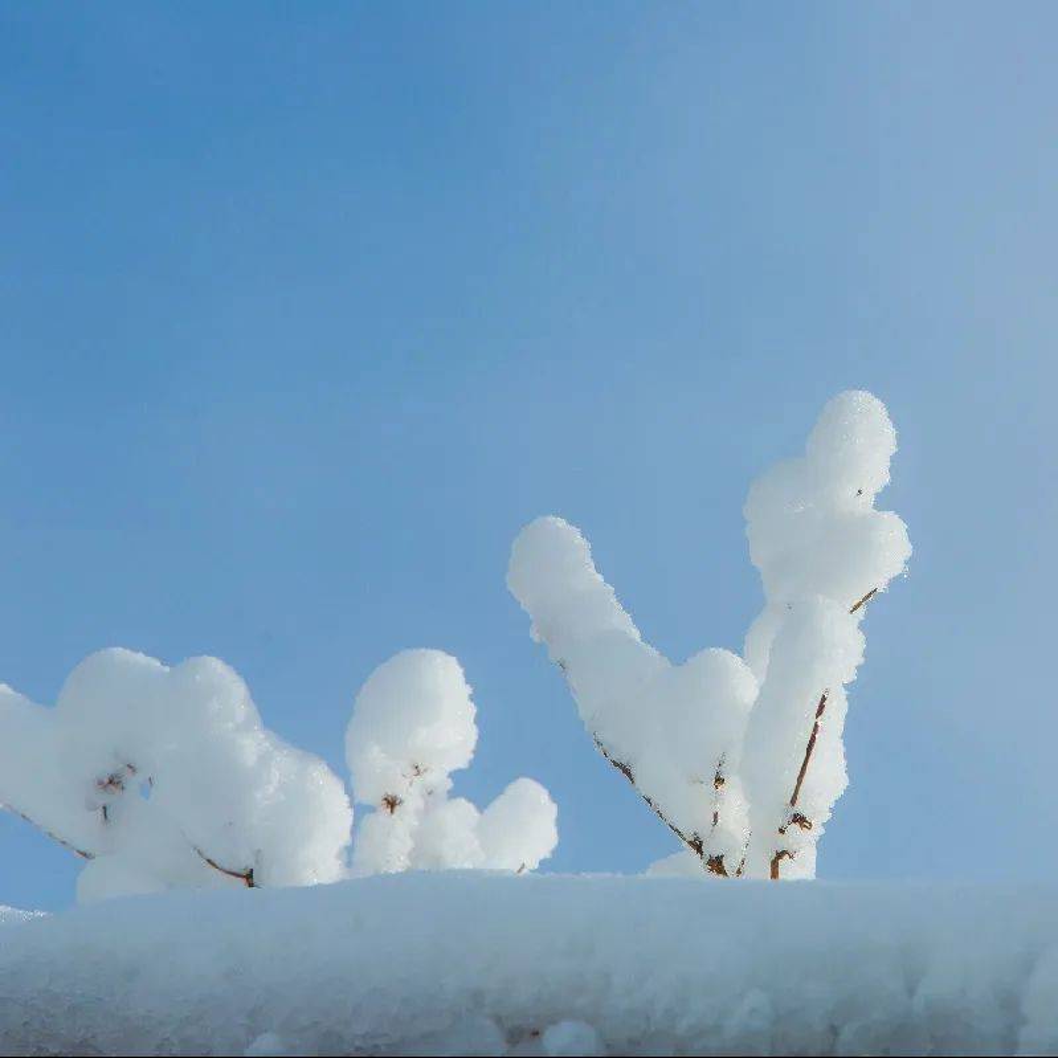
- The brown branch at <808, 758> — depth?
a: 0.816 meters
b: 1.745 meters
c: 0.381 meters
d: 0.178 meters
- a
